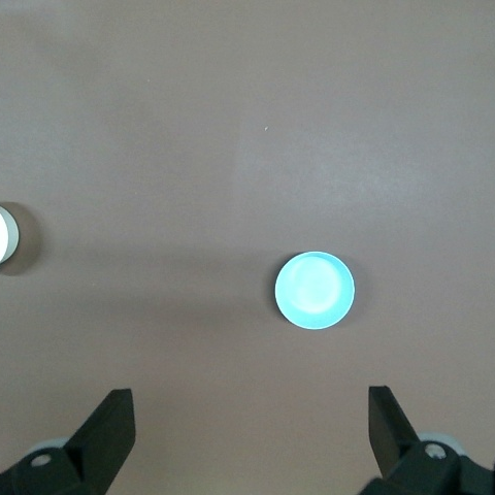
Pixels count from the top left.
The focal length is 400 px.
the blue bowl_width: 12.0 centimeters.
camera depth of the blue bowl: 63.2 centimeters.
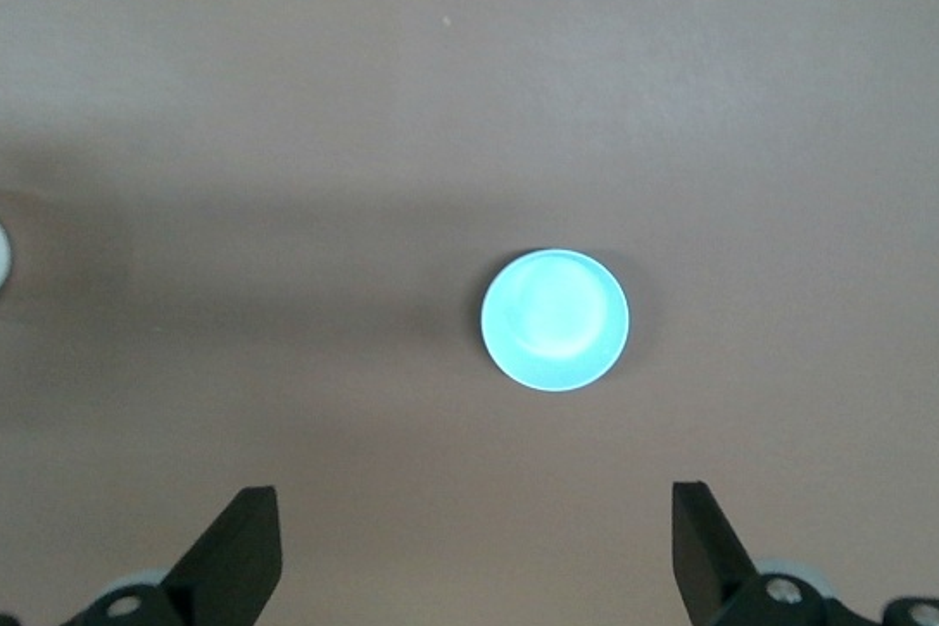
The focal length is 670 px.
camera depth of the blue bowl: 57.5 centimeters.
